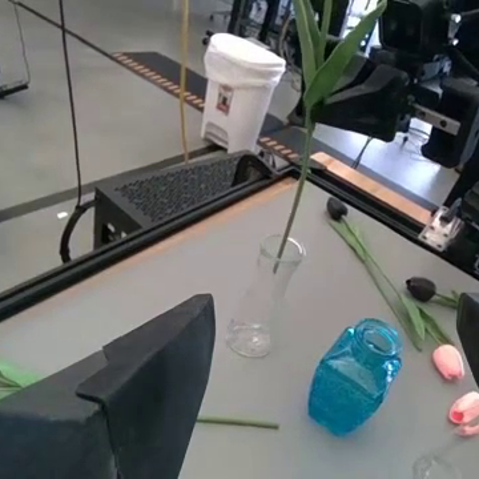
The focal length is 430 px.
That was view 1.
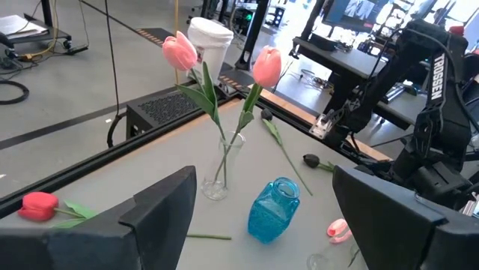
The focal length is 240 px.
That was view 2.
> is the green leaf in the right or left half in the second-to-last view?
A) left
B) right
B
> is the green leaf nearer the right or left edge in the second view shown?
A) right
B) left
B
